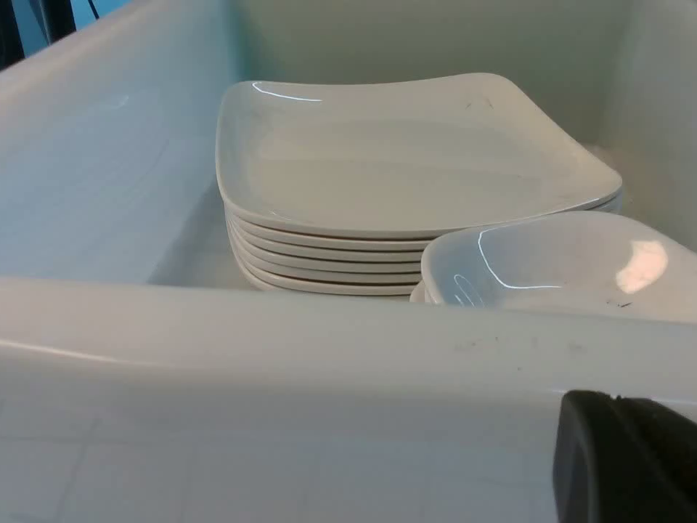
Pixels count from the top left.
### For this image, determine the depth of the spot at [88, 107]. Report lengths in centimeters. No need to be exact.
About 35 centimeters

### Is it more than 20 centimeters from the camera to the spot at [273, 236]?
Yes

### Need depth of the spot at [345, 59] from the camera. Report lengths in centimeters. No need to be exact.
About 59 centimeters

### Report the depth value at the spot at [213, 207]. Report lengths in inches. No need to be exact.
About 20 inches

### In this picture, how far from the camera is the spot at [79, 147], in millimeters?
About 344 millimeters

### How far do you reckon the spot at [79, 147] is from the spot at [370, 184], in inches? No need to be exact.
About 7 inches

